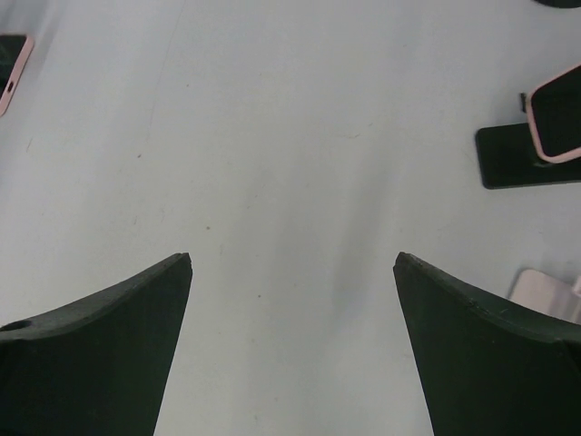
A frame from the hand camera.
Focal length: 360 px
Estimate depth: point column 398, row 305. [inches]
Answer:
Roughly 14.5 in.
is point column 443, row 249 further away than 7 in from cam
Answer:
Yes
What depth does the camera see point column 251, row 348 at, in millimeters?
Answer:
I'd say 390 mm.
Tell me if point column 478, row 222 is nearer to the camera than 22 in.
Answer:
Yes
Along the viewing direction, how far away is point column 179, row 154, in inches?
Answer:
Estimated at 18.6 in.
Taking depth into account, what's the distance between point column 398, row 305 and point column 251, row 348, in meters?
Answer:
Approximately 0.165 m.
